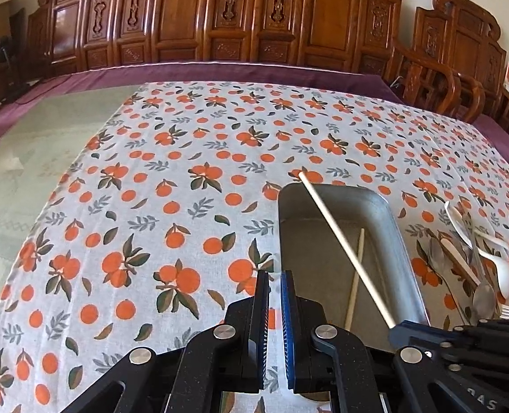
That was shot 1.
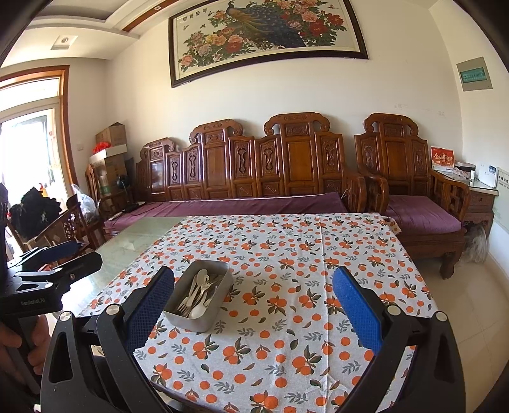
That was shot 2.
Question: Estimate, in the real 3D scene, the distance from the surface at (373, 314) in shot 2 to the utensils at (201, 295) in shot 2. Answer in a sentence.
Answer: Between the surface at (373, 314) in shot 2 and the utensils at (201, 295) in shot 2, the distance is 47.2cm.

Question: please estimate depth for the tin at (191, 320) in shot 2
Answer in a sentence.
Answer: The distance between the lens and the tin at (191, 320) in shot 2 is 34.9cm.

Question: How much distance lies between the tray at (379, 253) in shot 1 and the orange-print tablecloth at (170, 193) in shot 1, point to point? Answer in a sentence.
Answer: The actual distance between the tray at (379, 253) in shot 1 and the orange-print tablecloth at (170, 193) in shot 1 is close to 26.4cm.

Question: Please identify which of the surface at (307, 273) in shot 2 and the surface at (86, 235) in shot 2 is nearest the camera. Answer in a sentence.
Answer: Of the surface at (86, 235) in shot 2 and the surface at (307, 273) in shot 2, the one nearer the lens is the surface at (307, 273) in shot 2.

